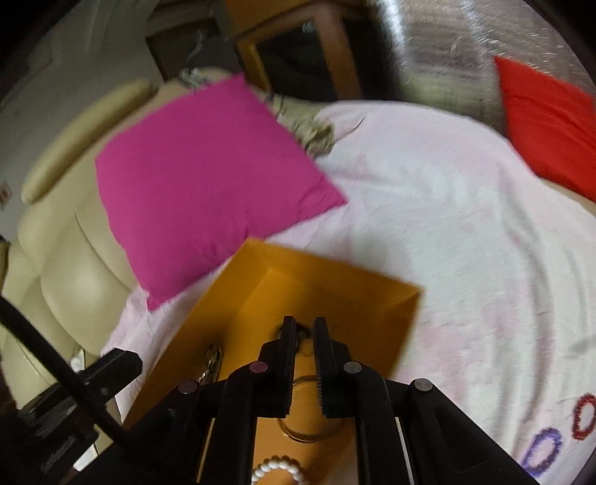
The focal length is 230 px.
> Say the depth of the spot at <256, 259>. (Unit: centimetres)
approx. 23.7cm
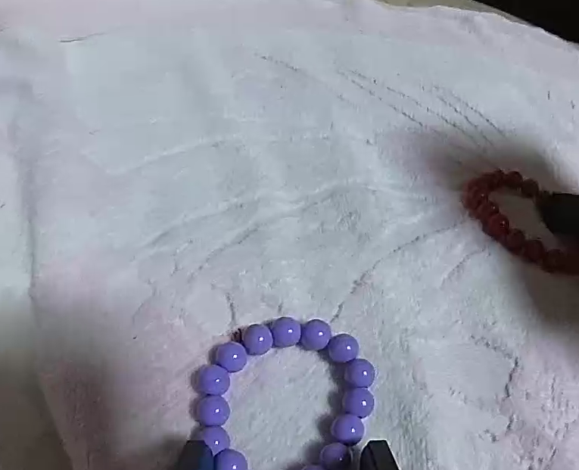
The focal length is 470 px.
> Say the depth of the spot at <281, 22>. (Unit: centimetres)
approx. 35.2cm
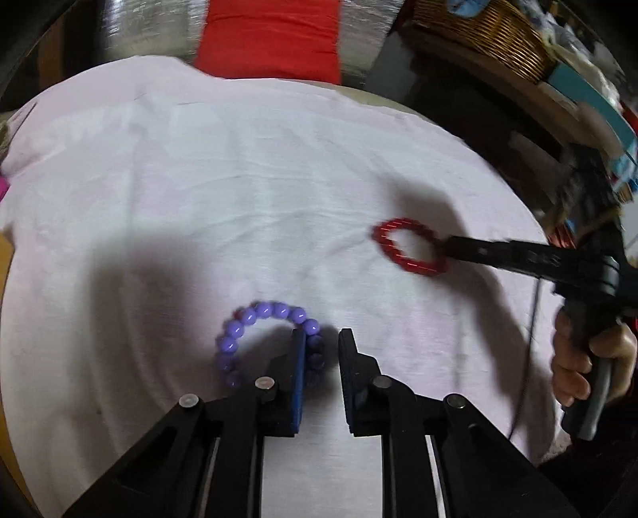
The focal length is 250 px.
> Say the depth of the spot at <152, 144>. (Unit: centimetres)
approx. 18.4cm
